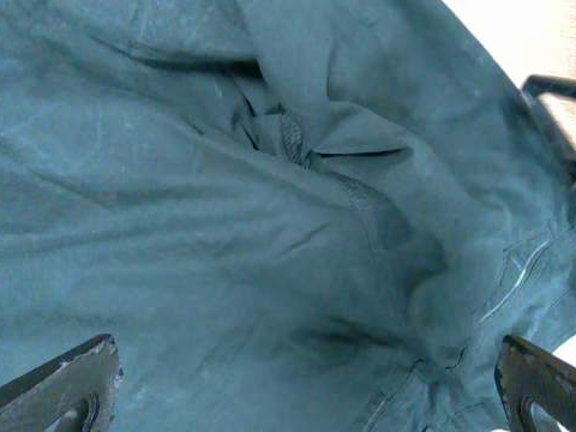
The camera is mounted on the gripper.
- From where this photo was taken, how far away is the cloth seen at [247, 181] (centimetres)? Just the number.
= 27.3
- From the jaws, how far left or right is the cloth seen at [247, 181] (centimetres)? Just the number. Count right as positive.
= -4.4
